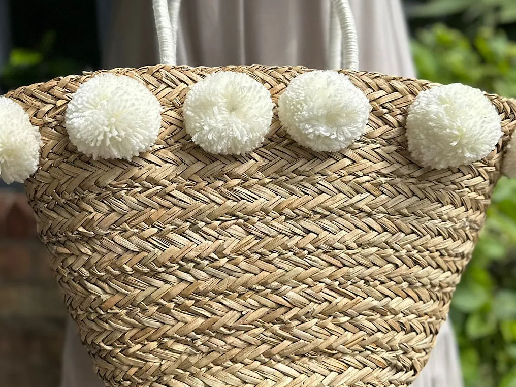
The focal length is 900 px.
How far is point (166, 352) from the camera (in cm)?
73.2
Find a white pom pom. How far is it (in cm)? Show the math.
Pixel: (113, 117)
Endpoints: (65, 116), (160, 119)
Size in pixels = √((160 − 65)² + (119 − 116)²) = 95 px
Real size ≈ 7.3 cm
Distance = focal length × real size ÷ size in pixels = 900 × 7.3 ÷ 95 = 69.2 cm
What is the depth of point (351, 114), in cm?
69.7
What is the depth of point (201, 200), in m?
0.72
